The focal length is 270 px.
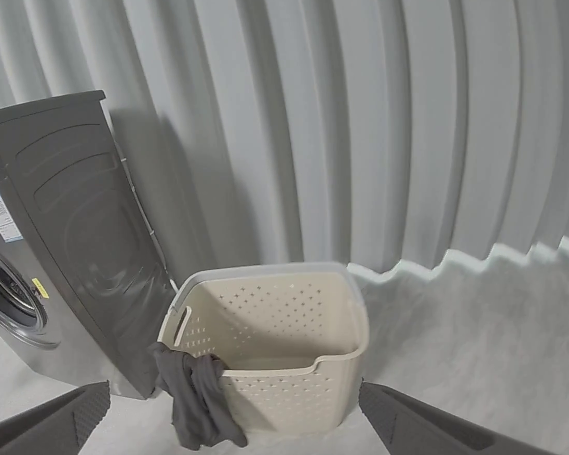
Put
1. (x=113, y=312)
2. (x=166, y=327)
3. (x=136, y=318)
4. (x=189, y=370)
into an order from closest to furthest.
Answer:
(x=189, y=370) < (x=166, y=327) < (x=113, y=312) < (x=136, y=318)

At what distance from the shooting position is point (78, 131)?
1.678 feet

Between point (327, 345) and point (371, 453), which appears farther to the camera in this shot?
point (327, 345)

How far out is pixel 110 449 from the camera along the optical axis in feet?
1.659

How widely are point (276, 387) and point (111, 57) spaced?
3.328ft

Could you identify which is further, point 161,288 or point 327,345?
point 161,288

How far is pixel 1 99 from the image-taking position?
0.672 metres

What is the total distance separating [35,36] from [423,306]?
1693mm

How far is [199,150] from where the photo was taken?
0.831m

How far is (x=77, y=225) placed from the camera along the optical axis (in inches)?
19.32

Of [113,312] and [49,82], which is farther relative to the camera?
[49,82]

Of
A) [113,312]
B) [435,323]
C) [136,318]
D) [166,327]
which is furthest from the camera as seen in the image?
[435,323]

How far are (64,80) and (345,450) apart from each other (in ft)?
4.570

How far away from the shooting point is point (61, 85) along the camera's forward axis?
0.674m

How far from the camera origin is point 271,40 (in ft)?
2.303

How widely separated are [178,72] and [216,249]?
62.5cm

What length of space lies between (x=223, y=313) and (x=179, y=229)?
0.462 m

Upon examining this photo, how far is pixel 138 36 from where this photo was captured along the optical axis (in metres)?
0.674

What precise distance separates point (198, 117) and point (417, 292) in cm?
97.8

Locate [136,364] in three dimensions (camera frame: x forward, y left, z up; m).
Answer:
(0.622, 0.404, -0.389)

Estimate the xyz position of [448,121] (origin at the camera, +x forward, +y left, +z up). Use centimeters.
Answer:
(77.8, -51.9, 33.2)

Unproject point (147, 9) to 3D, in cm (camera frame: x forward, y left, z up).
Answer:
(59.6, 35.9, 65.0)

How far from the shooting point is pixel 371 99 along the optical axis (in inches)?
30.44
